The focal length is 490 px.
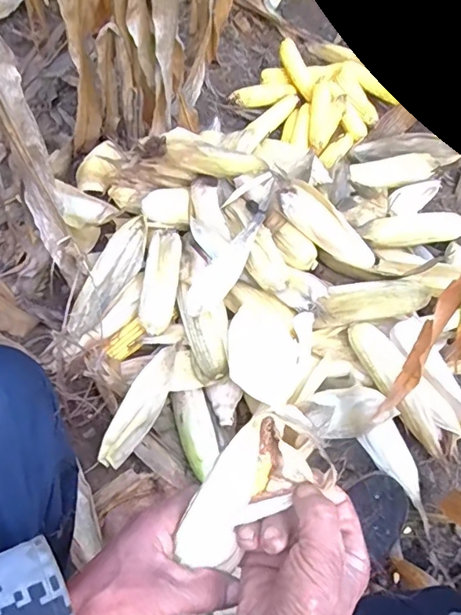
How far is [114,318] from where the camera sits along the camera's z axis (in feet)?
2.825

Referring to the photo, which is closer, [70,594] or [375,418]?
[70,594]

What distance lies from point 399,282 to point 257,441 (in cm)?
59.6

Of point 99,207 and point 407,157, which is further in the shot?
point 407,157

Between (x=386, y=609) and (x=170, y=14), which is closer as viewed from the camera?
(x=386, y=609)

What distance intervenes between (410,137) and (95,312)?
2.945 ft

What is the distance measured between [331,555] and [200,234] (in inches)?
25.86

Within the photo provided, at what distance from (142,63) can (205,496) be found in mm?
759

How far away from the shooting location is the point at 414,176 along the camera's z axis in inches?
44.98

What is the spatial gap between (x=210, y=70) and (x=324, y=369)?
867 mm

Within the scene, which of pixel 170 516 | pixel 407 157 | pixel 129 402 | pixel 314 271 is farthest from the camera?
pixel 407 157

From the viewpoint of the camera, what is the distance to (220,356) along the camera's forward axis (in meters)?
0.822

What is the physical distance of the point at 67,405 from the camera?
2.514 feet

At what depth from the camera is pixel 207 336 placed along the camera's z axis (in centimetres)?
82.7

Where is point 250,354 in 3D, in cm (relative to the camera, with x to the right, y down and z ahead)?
(3.4, 8.0, 82.7)

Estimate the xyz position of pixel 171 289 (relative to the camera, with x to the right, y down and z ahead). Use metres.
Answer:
(-0.103, -0.032, 0.860)

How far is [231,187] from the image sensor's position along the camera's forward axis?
934 mm

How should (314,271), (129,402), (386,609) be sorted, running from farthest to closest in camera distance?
(314,271), (129,402), (386,609)

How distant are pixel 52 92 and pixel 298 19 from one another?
0.796 m

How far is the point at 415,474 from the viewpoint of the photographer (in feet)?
2.527

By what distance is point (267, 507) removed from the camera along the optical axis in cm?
35.9

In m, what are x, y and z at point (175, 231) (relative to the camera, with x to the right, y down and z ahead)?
(-0.103, -0.143, 0.919)

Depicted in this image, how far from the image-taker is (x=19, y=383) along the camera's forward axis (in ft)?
1.238
